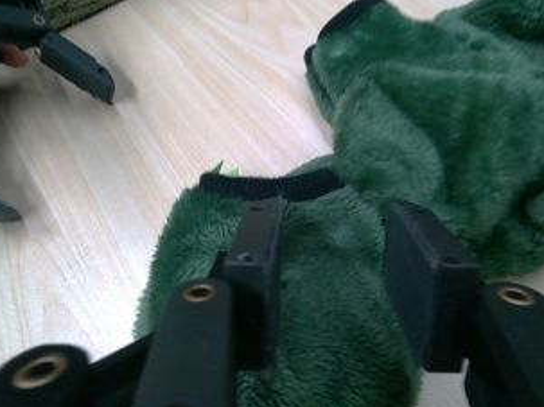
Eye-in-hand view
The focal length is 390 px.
Does the point at (480, 40) lie farther from the camera than the point at (24, 185)? (Y/N) N.
What depth would a depth sensor at the camera report for the point at (60, 31) (centimetres)? 28.3 cm.
Let me check the distance from the point at (60, 31) to the point at (24, 185). Use centimetres. 13.1 cm.
